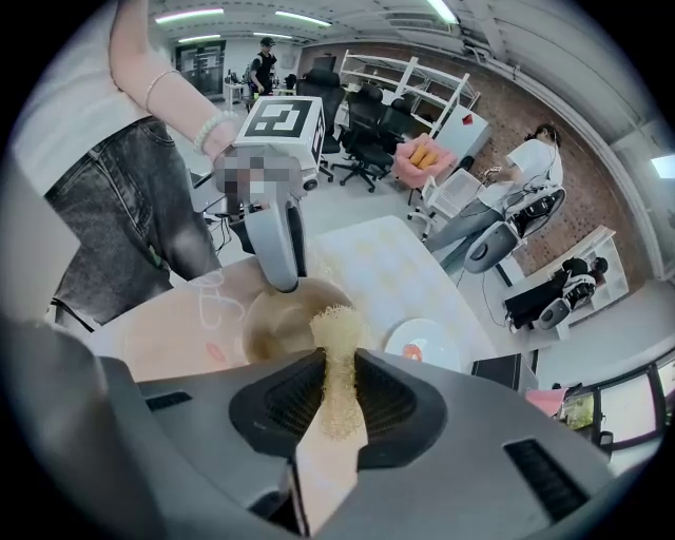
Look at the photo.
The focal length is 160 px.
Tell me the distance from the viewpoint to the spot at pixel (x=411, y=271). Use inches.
11.5 in
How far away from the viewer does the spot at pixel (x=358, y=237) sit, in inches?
11.7 in
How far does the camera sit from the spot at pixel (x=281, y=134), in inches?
4.0 in
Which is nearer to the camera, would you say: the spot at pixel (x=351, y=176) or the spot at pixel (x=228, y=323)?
The spot at pixel (x=228, y=323)
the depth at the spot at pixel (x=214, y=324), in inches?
6.3 in
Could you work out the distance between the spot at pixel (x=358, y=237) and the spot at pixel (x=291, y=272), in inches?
7.3 in
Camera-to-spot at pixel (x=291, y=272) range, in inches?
5.5 in
